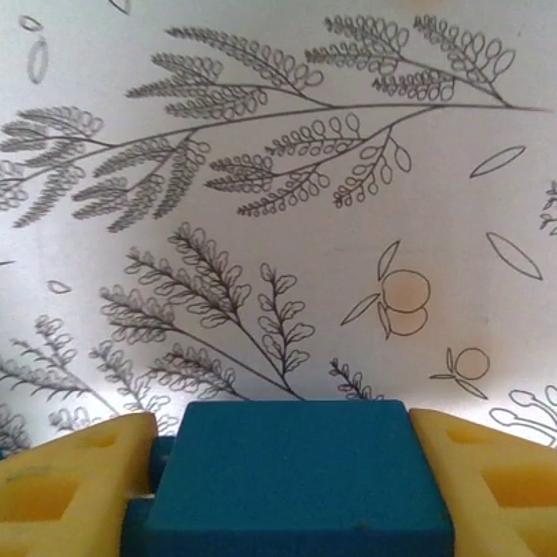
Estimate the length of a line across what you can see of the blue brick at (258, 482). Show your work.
Actual span ≈ 3.9 cm
Opposite edges: (158, 482), (435, 482)
Span in pixels = 435 - 158 = 277 px
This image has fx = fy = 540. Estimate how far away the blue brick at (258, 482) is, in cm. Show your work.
Distance = focal length × actual span / span in pixels = 540 × 3.9 / 277 = 7.6 cm
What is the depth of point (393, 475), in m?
0.076
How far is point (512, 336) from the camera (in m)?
0.106
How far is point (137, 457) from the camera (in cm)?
8.0
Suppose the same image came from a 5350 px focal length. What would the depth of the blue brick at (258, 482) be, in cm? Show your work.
Distance = focal length × actual span / span in pixels = 5350 × 3.9 / 277 = 75.3 cm
